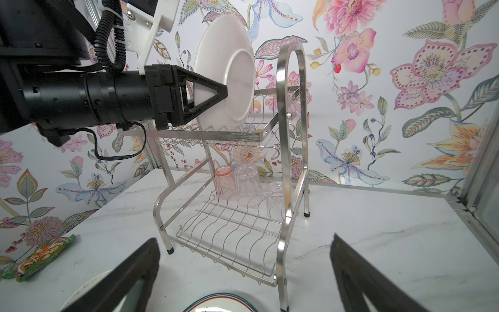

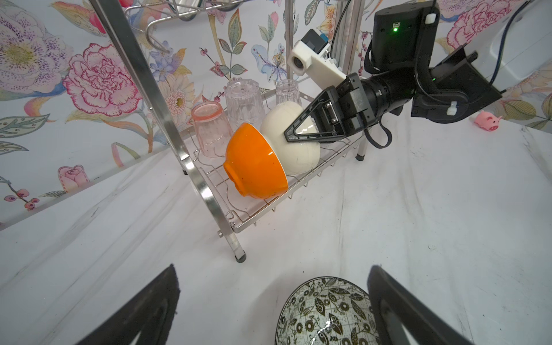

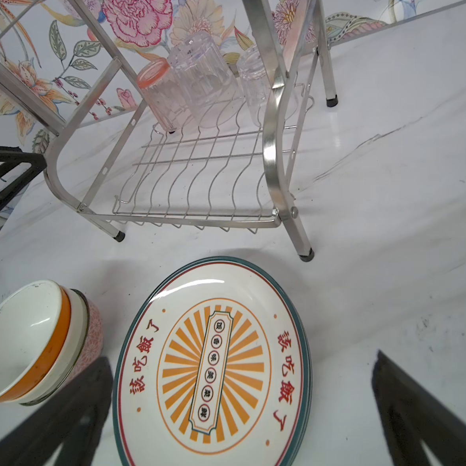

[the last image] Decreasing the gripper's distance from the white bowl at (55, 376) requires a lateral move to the left.
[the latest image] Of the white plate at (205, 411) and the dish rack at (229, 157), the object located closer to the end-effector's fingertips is the white plate.
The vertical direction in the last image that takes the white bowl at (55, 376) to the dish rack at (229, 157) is up.
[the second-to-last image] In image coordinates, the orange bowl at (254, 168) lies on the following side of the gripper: left.
